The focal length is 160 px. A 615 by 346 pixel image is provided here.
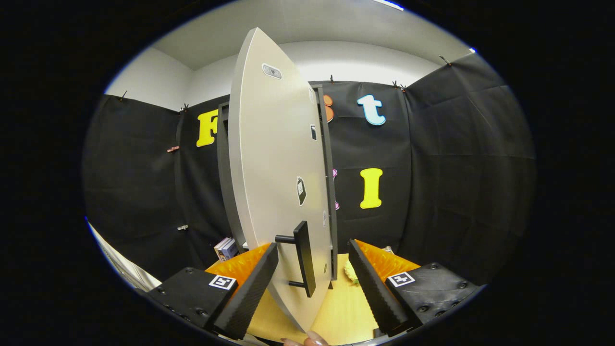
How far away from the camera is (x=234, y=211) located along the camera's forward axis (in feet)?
1.734

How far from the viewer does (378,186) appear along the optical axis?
931mm

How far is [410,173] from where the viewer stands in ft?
2.948

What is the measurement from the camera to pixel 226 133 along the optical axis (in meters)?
0.514

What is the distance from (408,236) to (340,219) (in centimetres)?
54.1

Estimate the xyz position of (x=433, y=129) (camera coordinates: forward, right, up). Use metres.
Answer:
(0.666, 0.707, 0.335)

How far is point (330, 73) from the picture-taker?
0.882 m

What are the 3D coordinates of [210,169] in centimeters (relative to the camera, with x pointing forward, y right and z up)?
(93.0, -69.6, 7.8)

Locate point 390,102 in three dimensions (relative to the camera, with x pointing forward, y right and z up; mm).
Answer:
(850, 540, 601)

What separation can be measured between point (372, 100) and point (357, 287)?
1234 mm

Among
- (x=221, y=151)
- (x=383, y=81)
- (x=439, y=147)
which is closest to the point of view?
(x=221, y=151)

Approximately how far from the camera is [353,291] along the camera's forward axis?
0.516 m

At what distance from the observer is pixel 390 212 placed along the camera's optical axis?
0.943 m

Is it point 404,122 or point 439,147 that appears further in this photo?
point 404,122

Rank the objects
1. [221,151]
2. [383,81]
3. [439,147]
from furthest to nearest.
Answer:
[383,81] → [439,147] → [221,151]

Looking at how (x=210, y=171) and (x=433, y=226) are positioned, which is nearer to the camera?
(x=433, y=226)

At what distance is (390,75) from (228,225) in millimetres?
1770

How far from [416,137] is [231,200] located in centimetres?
109.2

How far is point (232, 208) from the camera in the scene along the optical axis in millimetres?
520

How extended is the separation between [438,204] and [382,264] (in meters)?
0.899

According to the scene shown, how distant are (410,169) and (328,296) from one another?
3.166 ft

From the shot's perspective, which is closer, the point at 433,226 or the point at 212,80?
the point at 433,226

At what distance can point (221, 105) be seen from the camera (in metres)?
0.453
